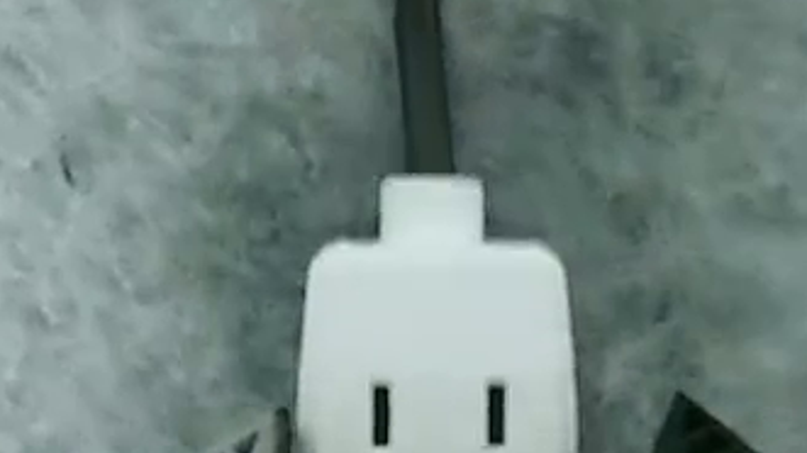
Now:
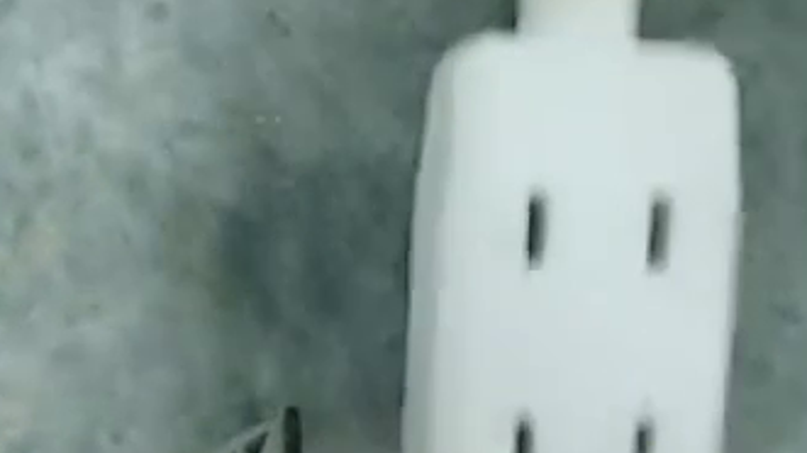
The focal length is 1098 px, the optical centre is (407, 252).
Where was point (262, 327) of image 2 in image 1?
[619, 122]
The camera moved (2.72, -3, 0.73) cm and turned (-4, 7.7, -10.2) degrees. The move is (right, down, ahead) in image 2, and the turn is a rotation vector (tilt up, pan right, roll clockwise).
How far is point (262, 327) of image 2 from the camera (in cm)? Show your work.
Same point in image 1: (619, 122)
Lens distortion: small
With the camera's turn undone = (619, 122) rotated by (4, -7.7, 10.2) degrees = (497, 73)
Parallax in y = 73 − 327 = -254 px
Pixels from centre = 73 − 252 = -179 px
Depth = (focal length × move down − pixels from centre × move ahead) ÷ parallax = (1098 × (-3) − (-179) × 0.73) ÷ (-254) = (-3294 − (-130.67)) ÷ (-254) = -3163.33 ÷ (-254) = 12.5 cm
